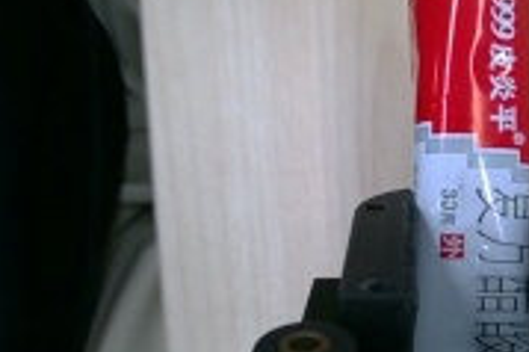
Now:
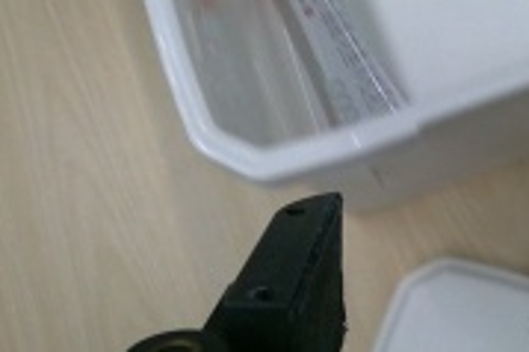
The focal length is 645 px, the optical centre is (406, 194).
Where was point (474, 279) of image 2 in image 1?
out of view
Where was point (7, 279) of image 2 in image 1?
[246, 226]
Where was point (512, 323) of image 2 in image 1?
out of view
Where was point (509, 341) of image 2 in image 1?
out of view
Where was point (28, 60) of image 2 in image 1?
out of view
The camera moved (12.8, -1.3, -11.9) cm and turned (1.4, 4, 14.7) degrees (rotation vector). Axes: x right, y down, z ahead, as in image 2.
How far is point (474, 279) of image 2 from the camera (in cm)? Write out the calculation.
Same point in image 1: out of view, so can't triangulate
Depth ≈ 26.7 cm
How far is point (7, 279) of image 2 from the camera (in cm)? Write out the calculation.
Same point in image 1: (246, 226)
Lens distortion: small
With the camera's turn undone = (246, 226) rotated by (-1.4, -4, -14.7) degrees = (213, 289)
Shift in x = 213 - 7 = 206 px
Pixels from centre = 213 - 406 = -193 px
Depth = (focal length · move right - pixels from centre · move ahead) / shift = (645 · 12.8 - (-193) · (-11.9)) / 206 = (8256 - 2296.7) / 206 = 5959.3 / 206 = 28.9 cm
